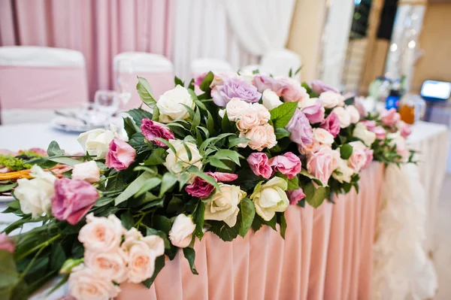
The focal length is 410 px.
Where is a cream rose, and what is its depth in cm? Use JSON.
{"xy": [36, 192], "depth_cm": 70.5}
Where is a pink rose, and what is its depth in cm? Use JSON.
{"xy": [72, 199], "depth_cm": 68.1}
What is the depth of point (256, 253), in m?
0.99
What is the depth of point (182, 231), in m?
0.77
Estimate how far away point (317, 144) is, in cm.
103.0
